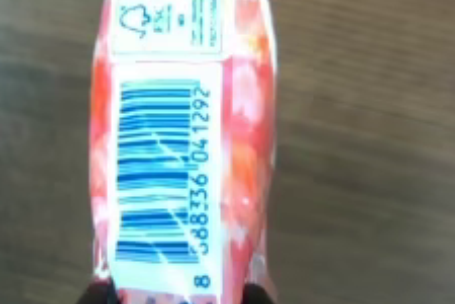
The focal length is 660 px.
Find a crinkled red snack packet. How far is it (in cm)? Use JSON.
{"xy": [187, 57], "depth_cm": 9.5}
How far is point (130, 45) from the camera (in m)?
0.097
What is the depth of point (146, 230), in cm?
9.1
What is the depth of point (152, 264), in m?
0.089
